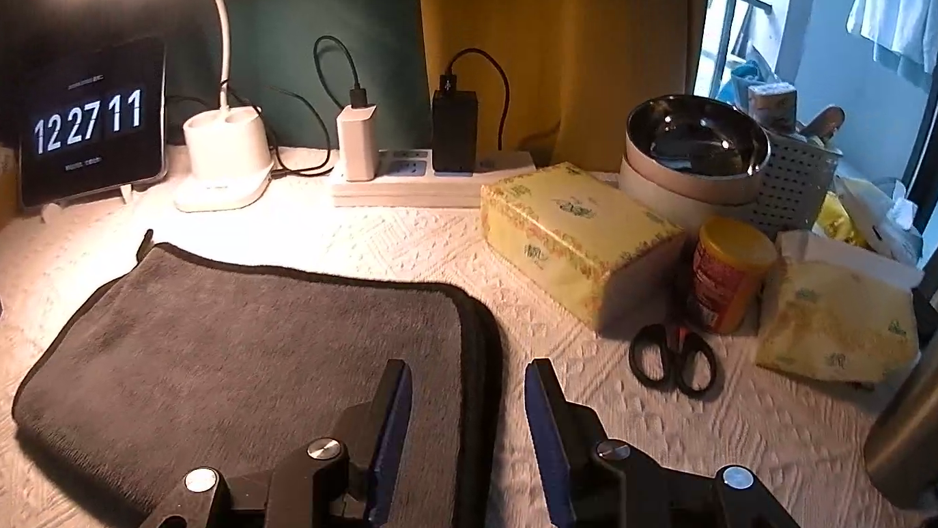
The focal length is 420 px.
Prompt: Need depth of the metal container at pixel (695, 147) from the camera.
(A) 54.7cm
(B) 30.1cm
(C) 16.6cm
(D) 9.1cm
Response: B

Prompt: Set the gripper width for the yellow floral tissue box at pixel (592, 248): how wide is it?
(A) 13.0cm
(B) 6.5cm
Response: A

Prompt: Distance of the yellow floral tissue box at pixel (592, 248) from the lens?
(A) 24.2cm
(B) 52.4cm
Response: A

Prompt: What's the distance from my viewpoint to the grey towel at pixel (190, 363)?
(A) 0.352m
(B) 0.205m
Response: B

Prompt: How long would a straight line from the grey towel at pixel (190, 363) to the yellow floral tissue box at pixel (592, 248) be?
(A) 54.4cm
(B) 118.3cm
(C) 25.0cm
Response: C

